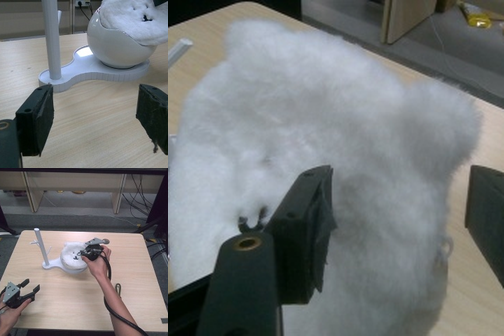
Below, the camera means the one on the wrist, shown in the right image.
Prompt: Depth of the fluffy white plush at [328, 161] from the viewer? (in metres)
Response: 0.113 m

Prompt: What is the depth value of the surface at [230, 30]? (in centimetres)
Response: 14.2 cm

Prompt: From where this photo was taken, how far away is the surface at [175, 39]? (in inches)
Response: 16.7 in

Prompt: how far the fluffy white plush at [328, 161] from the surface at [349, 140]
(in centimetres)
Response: 1.3 cm

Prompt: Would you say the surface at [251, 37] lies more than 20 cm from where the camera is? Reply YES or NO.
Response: NO

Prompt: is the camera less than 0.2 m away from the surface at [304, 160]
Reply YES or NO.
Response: YES

